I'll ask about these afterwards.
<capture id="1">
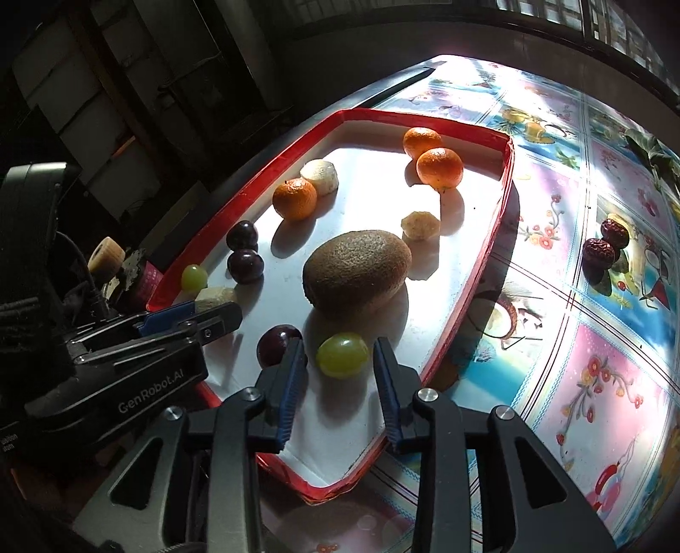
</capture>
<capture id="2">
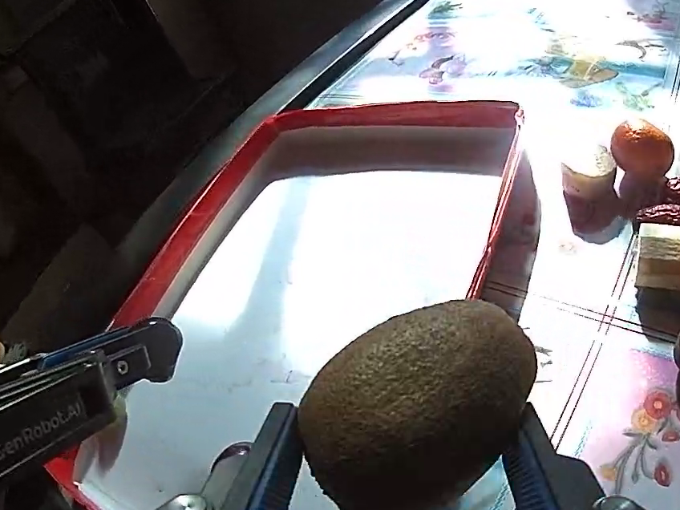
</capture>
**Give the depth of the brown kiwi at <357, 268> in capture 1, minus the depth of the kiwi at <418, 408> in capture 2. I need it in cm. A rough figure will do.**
3

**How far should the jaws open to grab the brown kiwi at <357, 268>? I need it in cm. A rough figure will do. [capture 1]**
4

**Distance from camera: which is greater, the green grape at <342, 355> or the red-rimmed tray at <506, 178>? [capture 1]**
red-rimmed tray

